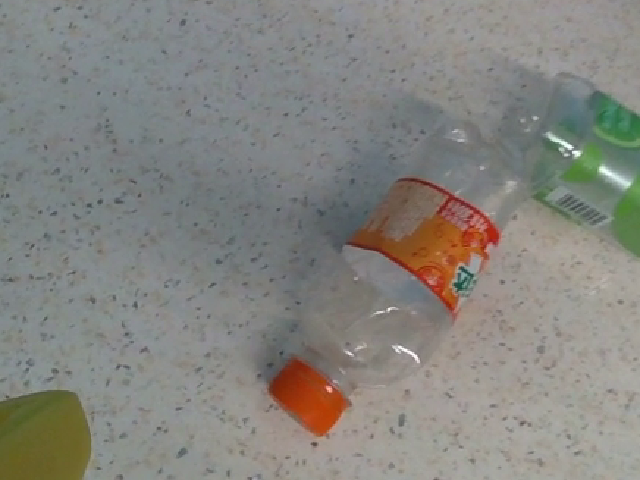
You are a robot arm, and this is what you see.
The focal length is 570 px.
Input: To bring the orange cap at (x=300, y=388) to the orange-label bottle, should the robot move it toward the left or the right side of the image?
Output: Right.
Input: Tell me whether the orange cap at (x=300, y=388) needs to go down or up in the image to reach the orange-label bottle.
Output: Up.
